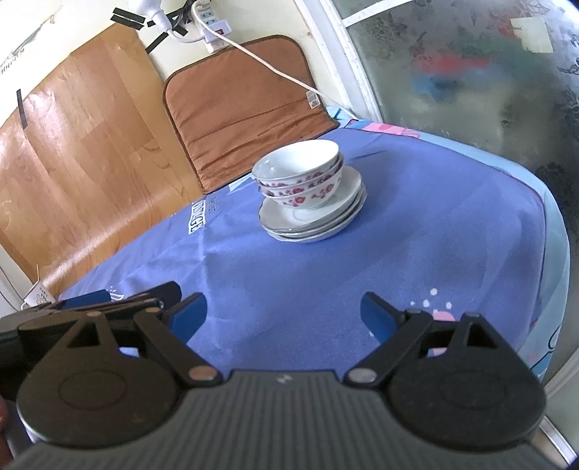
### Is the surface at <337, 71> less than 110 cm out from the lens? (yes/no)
yes

